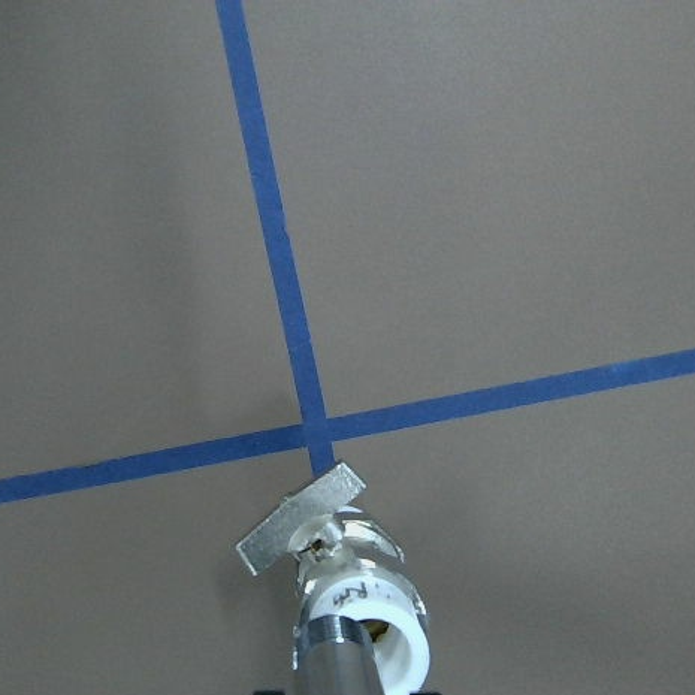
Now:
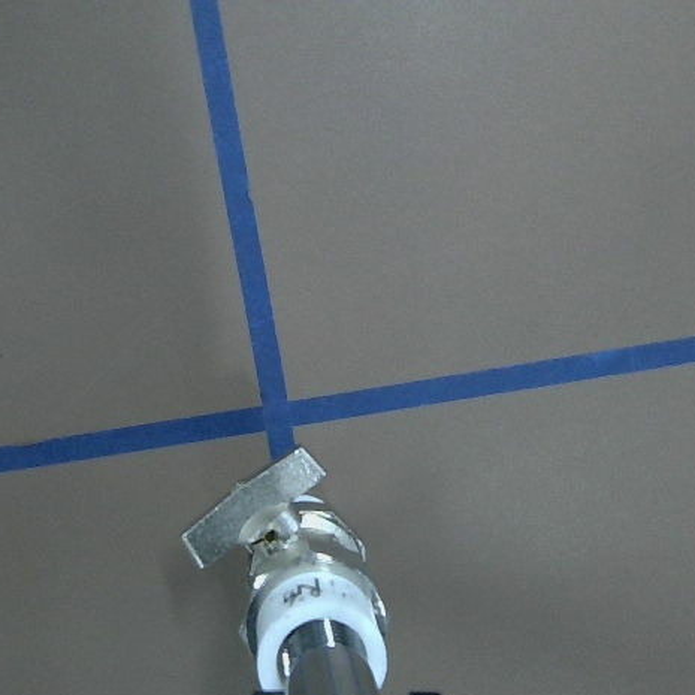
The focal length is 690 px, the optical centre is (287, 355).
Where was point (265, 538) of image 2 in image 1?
[312, 547]
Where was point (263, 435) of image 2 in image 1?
[305, 451]
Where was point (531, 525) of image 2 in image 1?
[558, 528]
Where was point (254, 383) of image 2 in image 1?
[295, 402]
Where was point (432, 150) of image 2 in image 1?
[453, 182]
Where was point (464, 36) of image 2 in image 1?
[479, 76]
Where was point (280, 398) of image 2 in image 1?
[319, 415]
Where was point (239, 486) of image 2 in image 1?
[287, 499]
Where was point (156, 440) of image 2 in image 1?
[205, 458]
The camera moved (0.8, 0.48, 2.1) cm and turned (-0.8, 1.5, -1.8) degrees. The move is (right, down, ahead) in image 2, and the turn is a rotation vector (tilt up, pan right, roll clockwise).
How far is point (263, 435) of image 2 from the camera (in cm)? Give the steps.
Same point in image 1: (305, 451)
Lens distortion: small
Without the rotation = (305, 451) rotated by (0.8, -1.5, 1.8) degrees = (284, 441)
Shift in x = 284 - 263 = 21 px
Pixels from centre = 284 - 287 = -3 px
Depth = (focal length * move right - pixels from centre * move ahead) / shift = (690 * 0.8 - (-3) * 2.1) / 21 = (552 - (-6.3)) / 21 = 558.3 / 21 = 26.6 cm
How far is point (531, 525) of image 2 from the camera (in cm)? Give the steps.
Same point in image 1: (558, 528)
Lens distortion: small
Without the rotation = (558, 528) rotated by (0.8, -1.5, 1.8) degrees = (531, 524)
Shift in y = 524 - 525 = -1 px, too small to triangulate
Depth by eye: about 27.5 cm
